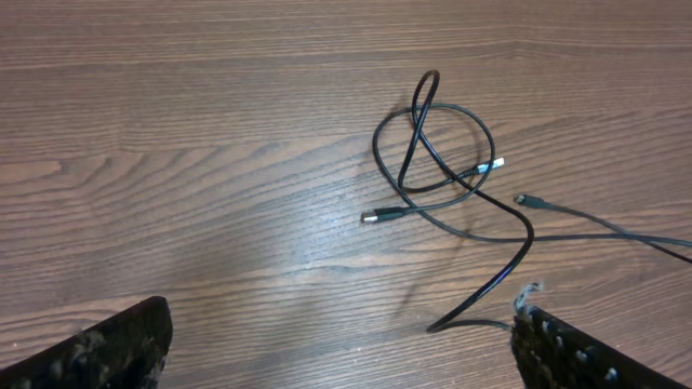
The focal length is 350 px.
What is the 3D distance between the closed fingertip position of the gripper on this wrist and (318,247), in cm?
23.8

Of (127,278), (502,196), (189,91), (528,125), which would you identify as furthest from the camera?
(528,125)

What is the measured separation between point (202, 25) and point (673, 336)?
0.61 meters

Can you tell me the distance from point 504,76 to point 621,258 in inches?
9.78

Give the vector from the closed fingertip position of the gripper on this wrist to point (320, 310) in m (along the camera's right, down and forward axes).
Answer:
(-0.023, 0.072, 0.226)

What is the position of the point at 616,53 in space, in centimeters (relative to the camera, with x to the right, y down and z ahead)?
(35.4, -18.6, 45.6)

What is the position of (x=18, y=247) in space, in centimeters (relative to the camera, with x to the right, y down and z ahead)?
(-26.7, 4.3, 28.4)

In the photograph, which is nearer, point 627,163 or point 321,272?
point 321,272

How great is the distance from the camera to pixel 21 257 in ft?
0.93

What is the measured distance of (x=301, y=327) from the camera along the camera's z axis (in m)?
0.32

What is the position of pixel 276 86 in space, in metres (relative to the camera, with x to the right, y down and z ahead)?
(-0.071, -0.109, 0.354)

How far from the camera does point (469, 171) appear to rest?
0.38 m

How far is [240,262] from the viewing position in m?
0.32

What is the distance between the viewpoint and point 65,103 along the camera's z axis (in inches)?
12.26

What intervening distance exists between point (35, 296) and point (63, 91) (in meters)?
0.18

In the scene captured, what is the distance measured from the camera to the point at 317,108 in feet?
1.17

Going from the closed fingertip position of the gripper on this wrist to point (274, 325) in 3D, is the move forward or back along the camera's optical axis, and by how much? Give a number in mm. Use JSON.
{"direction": "forward", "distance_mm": 215}

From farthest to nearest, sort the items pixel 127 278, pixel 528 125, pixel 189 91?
pixel 528 125 > pixel 189 91 > pixel 127 278

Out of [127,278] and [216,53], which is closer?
[127,278]

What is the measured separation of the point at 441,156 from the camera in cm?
37.6

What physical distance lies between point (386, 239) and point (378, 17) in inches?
9.75

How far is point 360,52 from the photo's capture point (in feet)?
1.25

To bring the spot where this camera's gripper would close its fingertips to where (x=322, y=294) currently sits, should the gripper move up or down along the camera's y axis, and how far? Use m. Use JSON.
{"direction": "down", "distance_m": 0.058}

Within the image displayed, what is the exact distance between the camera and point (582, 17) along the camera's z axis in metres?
0.46

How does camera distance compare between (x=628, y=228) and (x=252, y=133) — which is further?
(x=628, y=228)

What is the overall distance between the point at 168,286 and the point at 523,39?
477mm

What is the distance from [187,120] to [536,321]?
33.0 cm
